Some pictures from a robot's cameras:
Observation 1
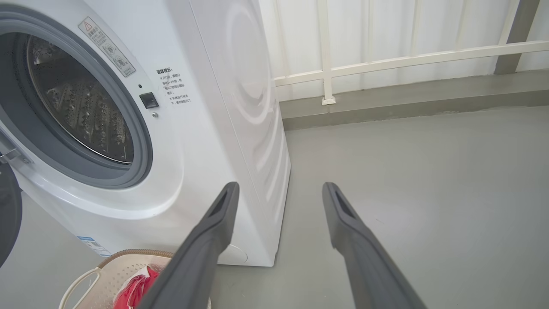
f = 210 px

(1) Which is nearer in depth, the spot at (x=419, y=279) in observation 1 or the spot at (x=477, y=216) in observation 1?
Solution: I'd say the spot at (x=419, y=279) in observation 1.
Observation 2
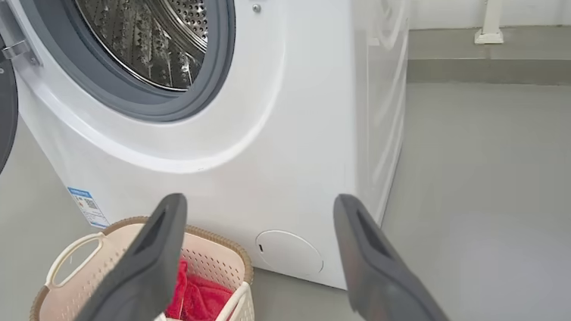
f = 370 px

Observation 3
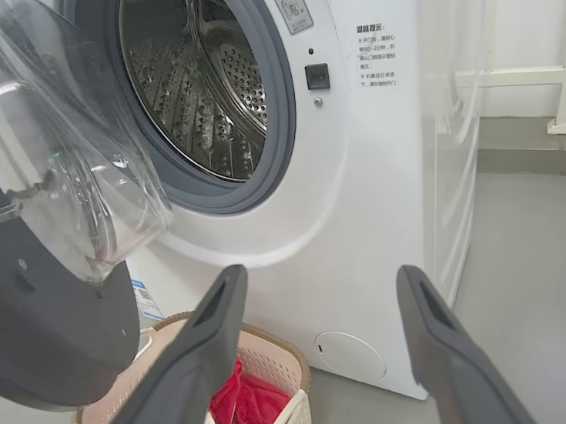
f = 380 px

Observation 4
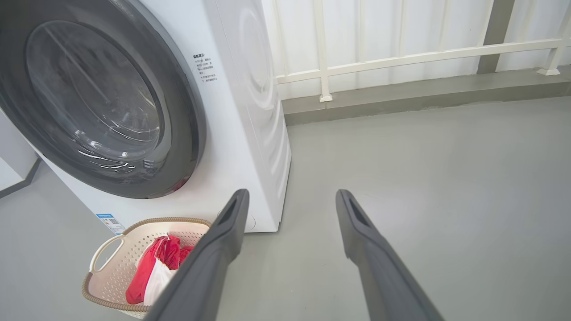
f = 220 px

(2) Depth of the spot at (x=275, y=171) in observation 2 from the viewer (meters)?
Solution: Its depth is about 0.478 metres.
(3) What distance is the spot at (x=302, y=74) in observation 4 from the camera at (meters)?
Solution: The depth is 1.241 metres.
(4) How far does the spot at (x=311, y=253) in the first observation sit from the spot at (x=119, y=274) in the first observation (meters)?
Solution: They're about 0.504 metres apart.
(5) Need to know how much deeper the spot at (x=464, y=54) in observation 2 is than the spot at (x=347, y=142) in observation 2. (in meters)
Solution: Just about 0.697 metres.
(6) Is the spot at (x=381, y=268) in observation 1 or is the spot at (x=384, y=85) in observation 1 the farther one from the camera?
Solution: The spot at (x=384, y=85) in observation 1 is farther.
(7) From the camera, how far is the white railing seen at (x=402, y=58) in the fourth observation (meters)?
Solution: 1.132 metres.
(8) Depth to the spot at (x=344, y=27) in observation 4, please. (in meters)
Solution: The depth is 1.114 metres.
